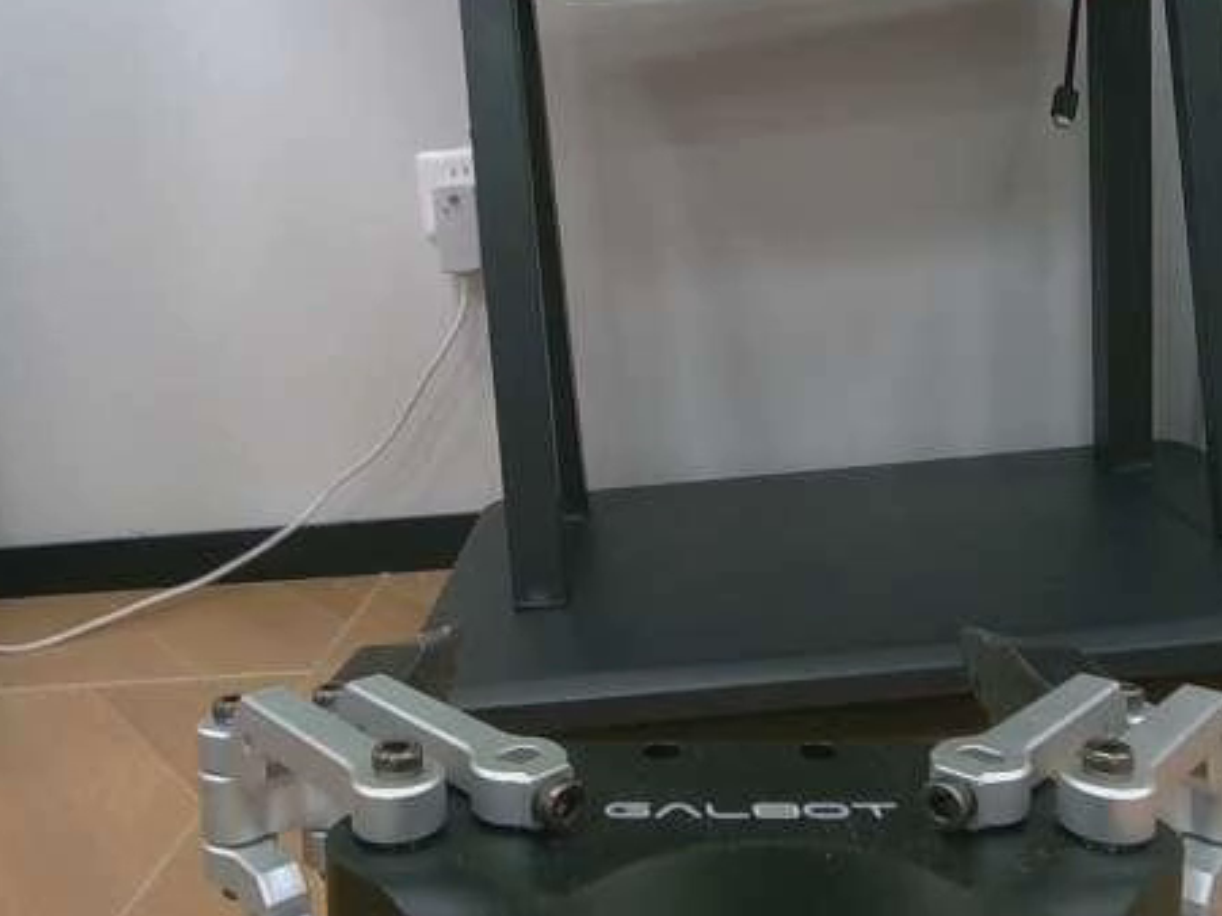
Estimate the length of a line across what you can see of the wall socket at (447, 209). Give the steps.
Actual span ≈ 12.2 cm
Endpoints: (443, 151), (453, 273)
Span in the image = √((453 − 443)² + (273 − 151)²) = 122 px
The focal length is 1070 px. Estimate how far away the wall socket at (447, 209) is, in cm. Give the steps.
Distance from the camera = focal length × actual span / span in the image = 1070 × 12.2 / 122 = 107.0 cm
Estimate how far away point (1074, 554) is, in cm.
80.0
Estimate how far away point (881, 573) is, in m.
0.800
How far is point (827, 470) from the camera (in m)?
1.060
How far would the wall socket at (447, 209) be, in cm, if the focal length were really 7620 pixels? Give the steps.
Distance from the camera = focal length × actual span / span in the image = 7620 × 12.2 / 122 = 762.0 cm
